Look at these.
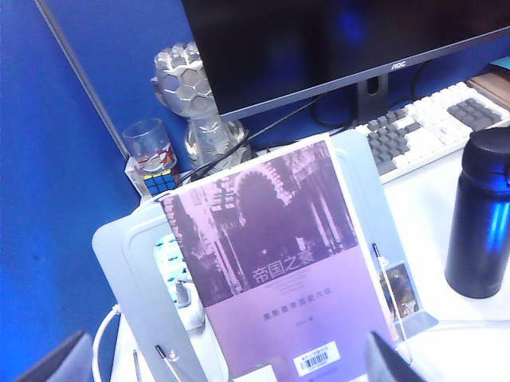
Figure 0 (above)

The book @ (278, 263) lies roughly 22.0 centimeters from the fingertips.
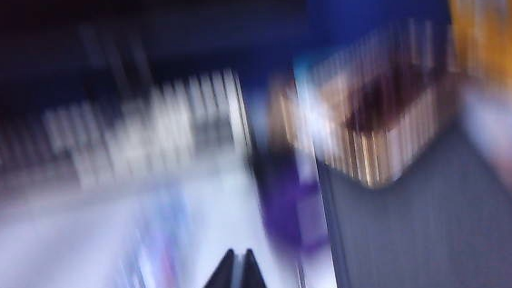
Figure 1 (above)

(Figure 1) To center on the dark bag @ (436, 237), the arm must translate right.
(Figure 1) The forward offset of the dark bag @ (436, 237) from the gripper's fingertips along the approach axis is 16.9 centimeters.
